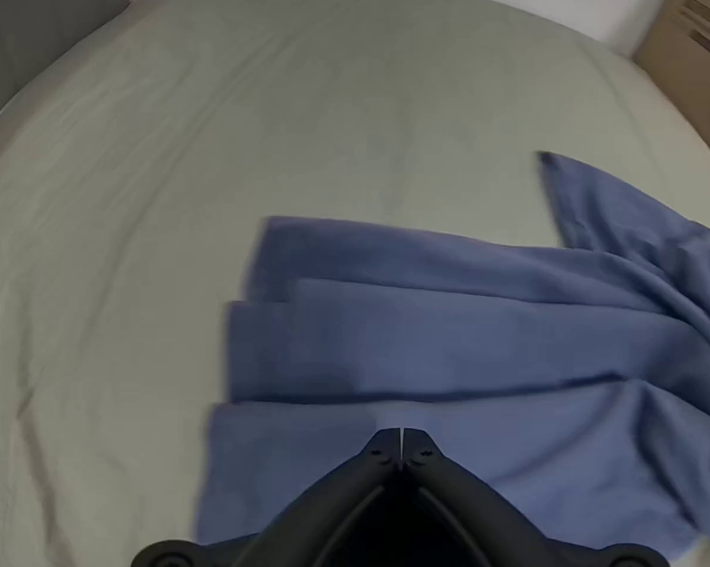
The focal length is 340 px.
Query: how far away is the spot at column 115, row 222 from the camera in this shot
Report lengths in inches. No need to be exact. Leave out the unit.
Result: 8
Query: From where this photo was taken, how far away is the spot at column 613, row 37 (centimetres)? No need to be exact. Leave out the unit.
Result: 62
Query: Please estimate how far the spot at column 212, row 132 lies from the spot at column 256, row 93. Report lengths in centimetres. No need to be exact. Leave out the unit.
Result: 7
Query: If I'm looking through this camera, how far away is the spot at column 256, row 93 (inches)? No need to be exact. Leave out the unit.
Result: 11
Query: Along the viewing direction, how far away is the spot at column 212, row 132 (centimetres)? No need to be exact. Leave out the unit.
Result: 25
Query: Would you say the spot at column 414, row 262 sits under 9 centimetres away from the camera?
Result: No
